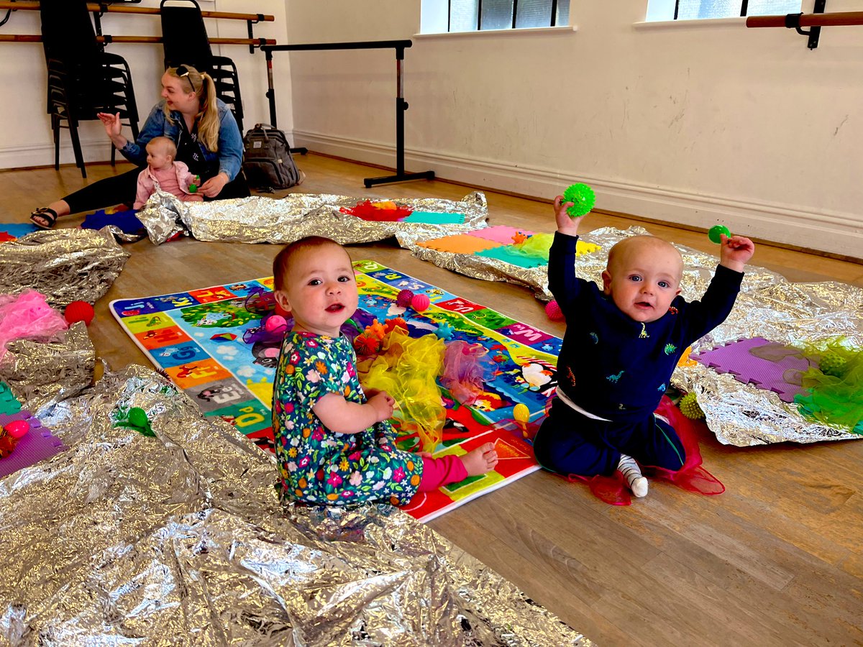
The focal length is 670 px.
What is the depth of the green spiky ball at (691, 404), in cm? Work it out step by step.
Edges: (687, 393), (699, 419)
Actual size ≈ 7.1 cm
Size in the image = sqrt((699 - 687)^2 + (419 - 393)^2) = 29 px
Distance = focal length * actual size / size in the image = 670 * 7.1 / 29 = 164.0 cm
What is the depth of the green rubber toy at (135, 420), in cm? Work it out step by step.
Edges: (114, 422), (156, 436)
Actual size ≈ 9.6 cm
Size in the image = sqrt((156 - 114)^2 + (436 - 422)^2) = 44 px
Distance = focal length * actual size / size in the image = 670 * 9.6 / 44 = 146.2 cm
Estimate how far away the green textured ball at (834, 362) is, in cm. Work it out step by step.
Edges: (819, 359), (847, 370)
Actual size ≈ 7.9 cm
Size in the image = sqrt((847 - 819)^2 + (370 - 359)^2) = 30 px
Distance = focal length * actual size / size in the image = 670 * 7.9 / 30 = 176.4 cm
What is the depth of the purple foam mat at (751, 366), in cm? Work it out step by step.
Edges: (702, 351), (800, 393)
Actual size ≈ 30.1 cm
Size in the image = sqrt((800 - 702)^2 + (393 - 351)^2) = 107 px
Distance = focal length * actual size / size in the image = 670 * 30.1 / 107 = 188.5 cm
